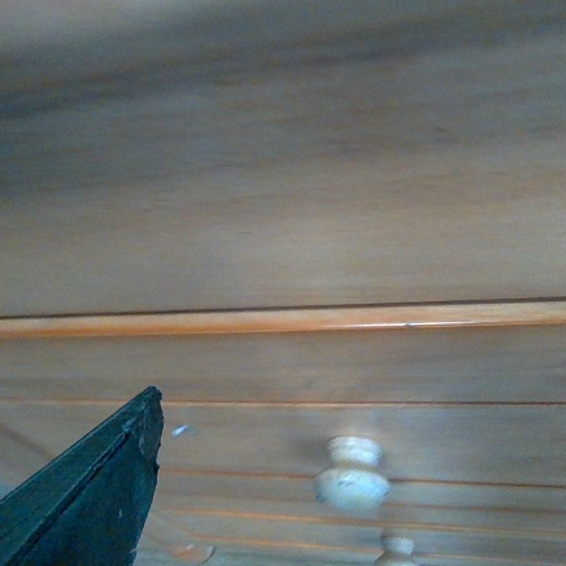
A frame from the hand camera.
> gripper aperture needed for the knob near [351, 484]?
19 mm.
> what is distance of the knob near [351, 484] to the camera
159 mm.
